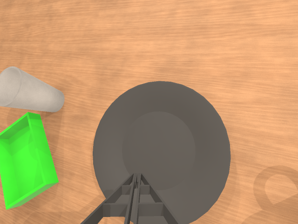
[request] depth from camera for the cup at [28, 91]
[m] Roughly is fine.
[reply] Roughly 0.29 m.
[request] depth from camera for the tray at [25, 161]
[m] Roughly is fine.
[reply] Roughly 0.36 m.
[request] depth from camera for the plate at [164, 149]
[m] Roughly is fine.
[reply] Roughly 0.27 m.
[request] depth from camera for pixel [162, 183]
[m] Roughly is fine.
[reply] Roughly 0.26 m.
